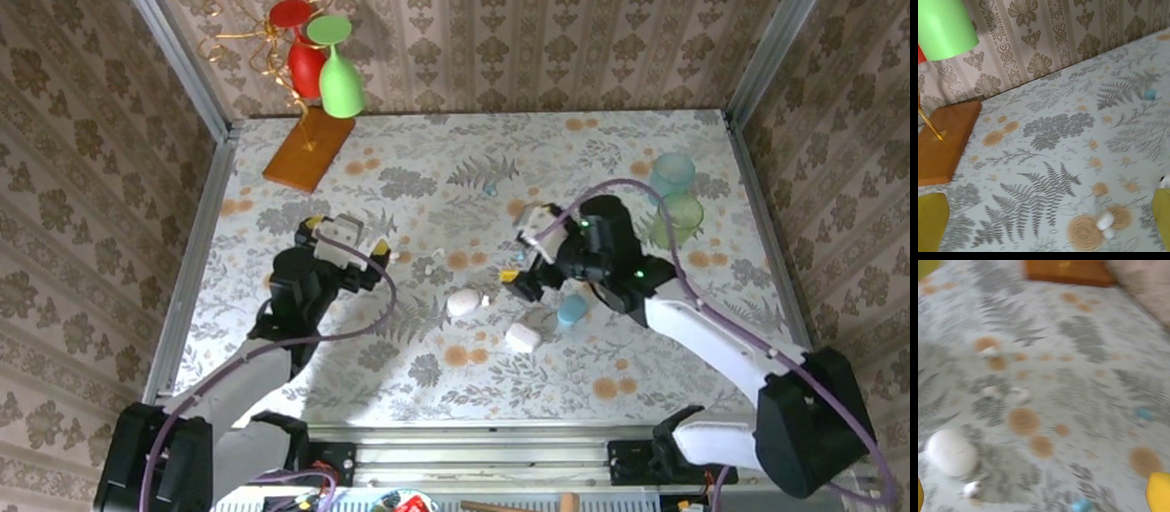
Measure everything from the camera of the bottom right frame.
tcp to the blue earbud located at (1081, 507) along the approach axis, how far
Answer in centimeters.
10.2 cm

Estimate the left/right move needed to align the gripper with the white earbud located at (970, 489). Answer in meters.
Left 0.065 m

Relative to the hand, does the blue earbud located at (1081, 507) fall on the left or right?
Right

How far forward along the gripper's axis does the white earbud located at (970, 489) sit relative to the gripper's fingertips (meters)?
0.105 m

